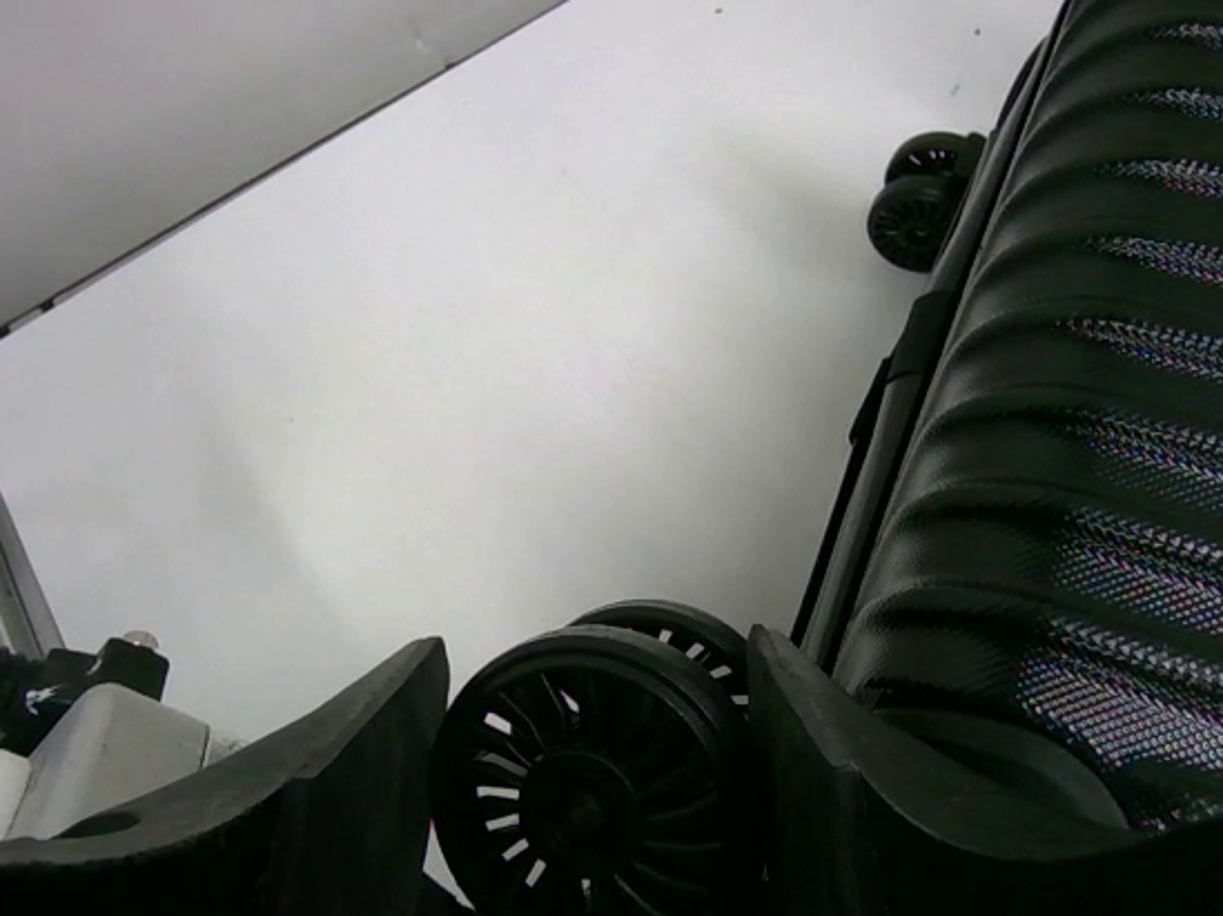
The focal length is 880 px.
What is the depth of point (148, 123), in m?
0.51
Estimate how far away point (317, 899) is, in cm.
8.8
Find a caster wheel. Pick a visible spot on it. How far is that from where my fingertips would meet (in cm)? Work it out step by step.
Where the fingertips would meet: pixel (597, 656), depth ≈ 14.9 cm
Caster wheel: pixel (932, 154), depth ≈ 36.5 cm
Ahead = object depth - fingertip depth = 36.5 - 14.9 = 21.6 cm
Right of the fingertips ≈ 13.2 cm
Down from the fingertips ≈ -18.1 cm
Total distance = √(ahead² + right² + down²) = √(21.6² + 13.2² + (-18.1)²) = 31.1 cm
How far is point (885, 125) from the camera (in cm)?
46.9
